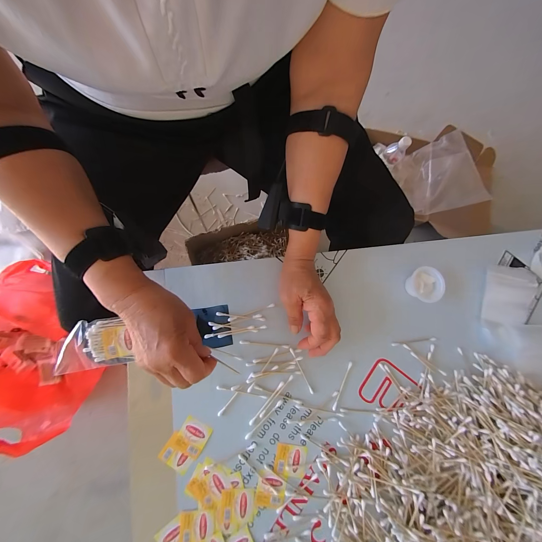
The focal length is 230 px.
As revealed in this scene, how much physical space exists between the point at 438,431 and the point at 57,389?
3.175 feet

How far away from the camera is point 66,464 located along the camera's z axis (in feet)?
2.141

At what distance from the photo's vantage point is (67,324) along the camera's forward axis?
1.045ft

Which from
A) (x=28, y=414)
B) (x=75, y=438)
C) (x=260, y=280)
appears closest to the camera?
(x=260, y=280)

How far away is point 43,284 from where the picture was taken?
1.951 ft

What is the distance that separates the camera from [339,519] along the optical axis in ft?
1.016

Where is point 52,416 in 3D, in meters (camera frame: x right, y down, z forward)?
(-0.557, 0.371, 0.587)

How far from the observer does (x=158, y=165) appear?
346mm

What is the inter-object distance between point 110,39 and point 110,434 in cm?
96.1

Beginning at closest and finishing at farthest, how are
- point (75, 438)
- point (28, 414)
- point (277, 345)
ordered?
point (277, 345), point (28, 414), point (75, 438)

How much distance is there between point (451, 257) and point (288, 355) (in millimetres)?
321

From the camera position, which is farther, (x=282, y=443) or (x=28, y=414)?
(x=28, y=414)

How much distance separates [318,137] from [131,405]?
414 millimetres

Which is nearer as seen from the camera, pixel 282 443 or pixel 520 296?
pixel 282 443

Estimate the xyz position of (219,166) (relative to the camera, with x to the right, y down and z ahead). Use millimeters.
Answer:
(-92, -188, 414)

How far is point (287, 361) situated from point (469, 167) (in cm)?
91.9

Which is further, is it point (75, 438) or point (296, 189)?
point (75, 438)

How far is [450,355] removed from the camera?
35.9 cm

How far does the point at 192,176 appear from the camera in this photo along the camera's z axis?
36.1cm

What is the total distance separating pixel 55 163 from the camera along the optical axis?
21.5 centimetres

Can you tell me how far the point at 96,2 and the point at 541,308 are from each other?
65.0 cm

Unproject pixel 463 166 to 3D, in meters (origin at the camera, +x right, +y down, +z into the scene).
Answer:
(0.656, -0.358, 0.787)

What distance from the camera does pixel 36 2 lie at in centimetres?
12.9
